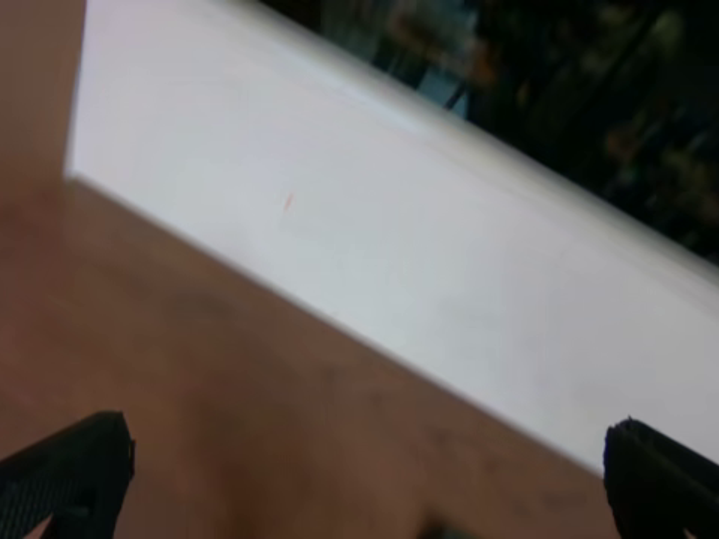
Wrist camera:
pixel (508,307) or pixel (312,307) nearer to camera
pixel (508,307)

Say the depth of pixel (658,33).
214.2 cm

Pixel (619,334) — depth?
66.6 cm

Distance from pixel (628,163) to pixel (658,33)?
60.5 cm

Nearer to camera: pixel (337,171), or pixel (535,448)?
pixel (337,171)

